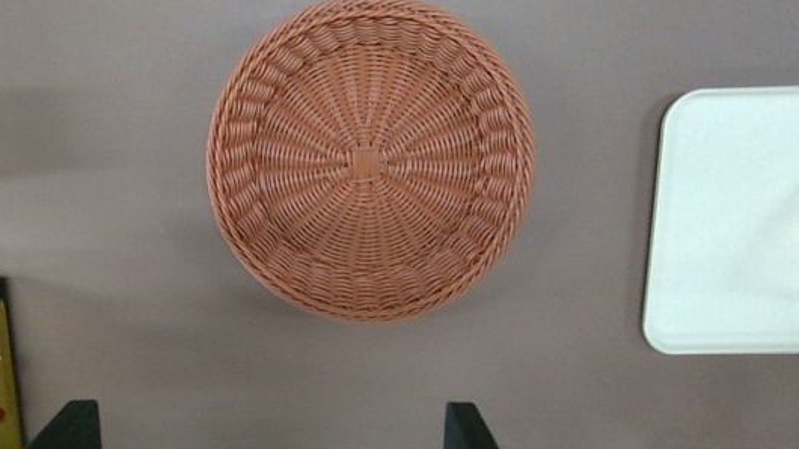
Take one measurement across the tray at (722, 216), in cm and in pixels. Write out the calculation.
Actual size ≈ 26.6 cm
Edge pixels: (720, 89), (720, 353)
Apparent size = 353 − 89 = 264 px
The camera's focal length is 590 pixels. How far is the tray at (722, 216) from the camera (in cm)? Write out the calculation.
Distance from the camera = focal length × actual size ÷ apparent size = 590 × 26.6 ÷ 264 = 59.4 cm
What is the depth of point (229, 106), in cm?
51.2
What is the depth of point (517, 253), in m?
0.585
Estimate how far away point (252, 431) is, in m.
0.642
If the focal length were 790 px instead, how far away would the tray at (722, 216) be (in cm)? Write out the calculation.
Distance from the camera = focal length × actual size ÷ apparent size = 790 × 26.6 ÷ 264 = 79.6 cm
